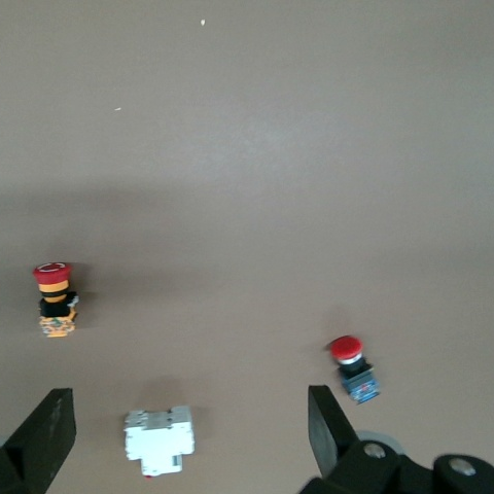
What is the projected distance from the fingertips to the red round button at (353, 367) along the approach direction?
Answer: Close to 0.305 meters.
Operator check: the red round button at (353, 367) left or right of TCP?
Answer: Going by the photo, right.
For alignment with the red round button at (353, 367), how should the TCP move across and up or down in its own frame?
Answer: The gripper should go 0.179 meters to the right and 0.122 meters down.
